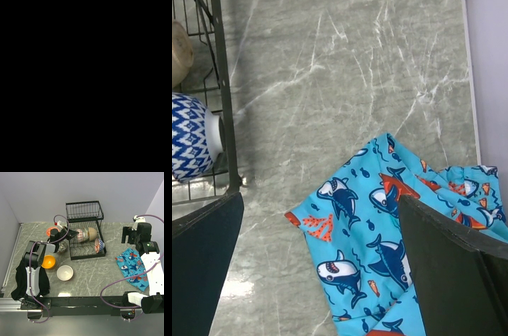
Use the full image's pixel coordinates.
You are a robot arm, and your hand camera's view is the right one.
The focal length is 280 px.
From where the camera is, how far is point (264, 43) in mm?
440

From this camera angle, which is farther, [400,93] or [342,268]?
[400,93]

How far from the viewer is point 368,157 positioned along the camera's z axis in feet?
1.39

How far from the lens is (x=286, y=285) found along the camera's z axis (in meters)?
0.40

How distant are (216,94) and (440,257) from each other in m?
0.42

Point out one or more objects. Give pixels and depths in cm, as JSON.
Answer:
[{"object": "blue zigzag bowl", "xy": [184, 135], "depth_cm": 30.3}]

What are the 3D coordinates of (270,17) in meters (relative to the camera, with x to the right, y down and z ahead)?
(-0.114, -0.246, 0.446)

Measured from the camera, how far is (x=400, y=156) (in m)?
0.41

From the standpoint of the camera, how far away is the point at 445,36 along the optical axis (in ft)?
1.53

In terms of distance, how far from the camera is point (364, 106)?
1.445ft

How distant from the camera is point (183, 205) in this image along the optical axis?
1.319 feet

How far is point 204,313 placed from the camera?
0.339 ft

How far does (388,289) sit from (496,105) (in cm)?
32.5

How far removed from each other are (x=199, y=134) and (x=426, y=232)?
293 mm

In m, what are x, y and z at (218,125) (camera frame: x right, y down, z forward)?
(-0.152, -0.054, 0.341)

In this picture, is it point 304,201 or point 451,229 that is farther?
point 304,201

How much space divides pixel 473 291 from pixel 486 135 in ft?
1.44

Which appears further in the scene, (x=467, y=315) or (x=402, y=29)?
(x=402, y=29)
